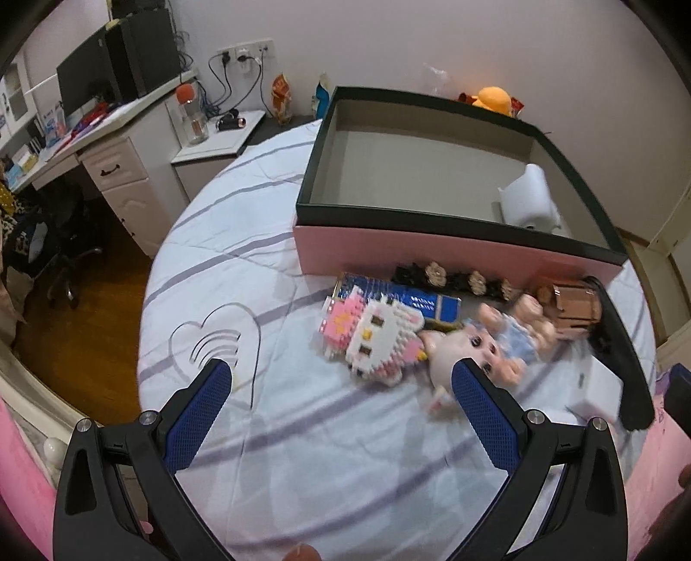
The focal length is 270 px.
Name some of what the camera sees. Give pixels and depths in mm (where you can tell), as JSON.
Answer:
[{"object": "nightstand", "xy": [216, 147], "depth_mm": 810}, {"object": "pink box", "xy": [431, 255], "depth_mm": 152}, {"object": "white plug adapter", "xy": [531, 198], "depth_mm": 160}, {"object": "pig figurine", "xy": [480, 348], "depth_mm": 120}, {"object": "desk", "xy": [126, 141]}, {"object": "white-and-pink brick cat", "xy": [376, 341], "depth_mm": 127}]

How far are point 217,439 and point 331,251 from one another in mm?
129

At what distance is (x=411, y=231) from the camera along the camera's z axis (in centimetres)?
14.0

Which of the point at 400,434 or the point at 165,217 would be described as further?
the point at 165,217

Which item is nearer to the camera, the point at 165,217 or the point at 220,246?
the point at 220,246

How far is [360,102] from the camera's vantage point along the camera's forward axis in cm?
26.7

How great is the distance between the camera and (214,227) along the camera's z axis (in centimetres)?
20.1

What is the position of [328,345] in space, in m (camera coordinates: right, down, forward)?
(-0.006, 0.034, 0.146)

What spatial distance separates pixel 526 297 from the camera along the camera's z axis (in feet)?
0.411

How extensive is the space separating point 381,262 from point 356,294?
2.9 cm

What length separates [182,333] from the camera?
15.1 cm

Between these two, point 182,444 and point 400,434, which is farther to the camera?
point 400,434

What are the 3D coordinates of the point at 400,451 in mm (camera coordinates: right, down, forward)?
(32, 88, 118)

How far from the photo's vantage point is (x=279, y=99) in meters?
0.852

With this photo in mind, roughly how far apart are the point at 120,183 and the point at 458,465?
1137 millimetres

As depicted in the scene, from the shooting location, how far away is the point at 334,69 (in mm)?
819

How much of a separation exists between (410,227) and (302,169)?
153mm

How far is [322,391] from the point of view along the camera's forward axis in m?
0.136
